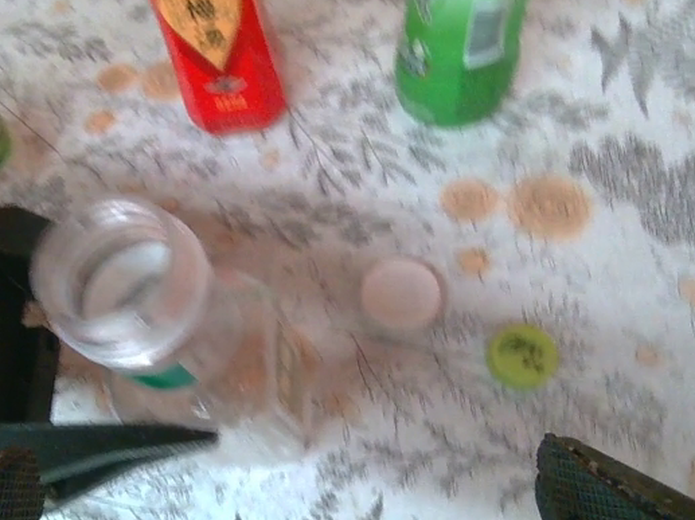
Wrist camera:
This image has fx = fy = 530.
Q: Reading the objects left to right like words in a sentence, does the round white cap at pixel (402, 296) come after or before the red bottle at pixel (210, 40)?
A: after
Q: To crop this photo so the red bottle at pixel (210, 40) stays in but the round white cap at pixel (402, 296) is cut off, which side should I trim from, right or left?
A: right
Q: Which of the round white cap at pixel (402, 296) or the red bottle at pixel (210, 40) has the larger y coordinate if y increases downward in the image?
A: the round white cap
